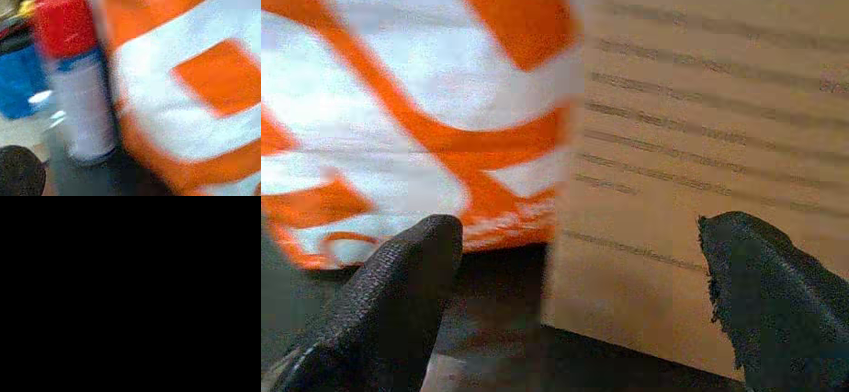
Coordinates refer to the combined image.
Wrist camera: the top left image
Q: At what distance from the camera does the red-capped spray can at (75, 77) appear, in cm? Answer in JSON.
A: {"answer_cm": 36.0}
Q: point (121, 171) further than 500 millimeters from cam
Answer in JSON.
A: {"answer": false}
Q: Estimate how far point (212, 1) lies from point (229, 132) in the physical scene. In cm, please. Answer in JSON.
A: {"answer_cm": 9.5}
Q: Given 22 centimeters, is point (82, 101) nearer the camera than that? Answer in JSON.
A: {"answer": false}
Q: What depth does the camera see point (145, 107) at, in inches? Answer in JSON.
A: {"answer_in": 11.2}
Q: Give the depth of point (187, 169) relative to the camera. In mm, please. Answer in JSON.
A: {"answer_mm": 295}
